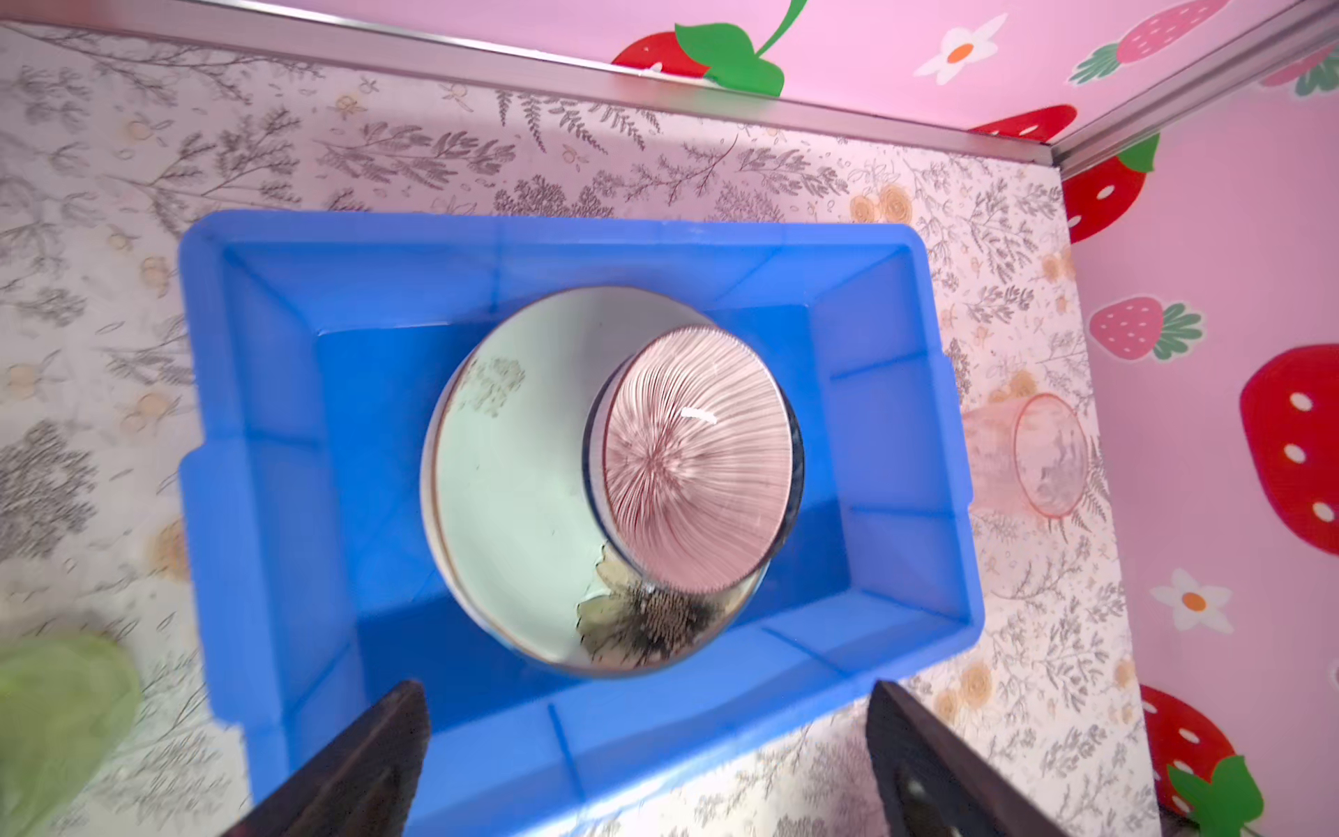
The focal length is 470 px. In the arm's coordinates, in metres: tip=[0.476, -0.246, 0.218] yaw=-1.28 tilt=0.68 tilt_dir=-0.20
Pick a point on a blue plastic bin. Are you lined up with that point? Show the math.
Blue plastic bin: at (341, 309)
Going straight down, the gripper lands at: (534, 580)
Gap right in the picture ≈ -0.095 m
Gap up in the picture ≈ 0.128 m
Picture right, in the arm's axes = (cos(yaw), sin(yaw)) = (cos(-1.28), sin(-1.28)) = (0.287, -0.958)
Picture up, in the arm's axes = (-sin(yaw), cos(yaw)) = (0.958, 0.287)
Move = gap right · picture right + gap up · picture up = -0.095 · (0.287, -0.958) + 0.128 · (0.958, 0.287) = (0.095, 0.128) m
New position = tip + move = (0.476, -0.246) + (0.095, 0.128) = (0.571, -0.118) m
Length of the move = √(0.095² + 0.128²) = 0.159 m
Lined up (within 0.02 m)? 0.159 ≥ 0.02, so no
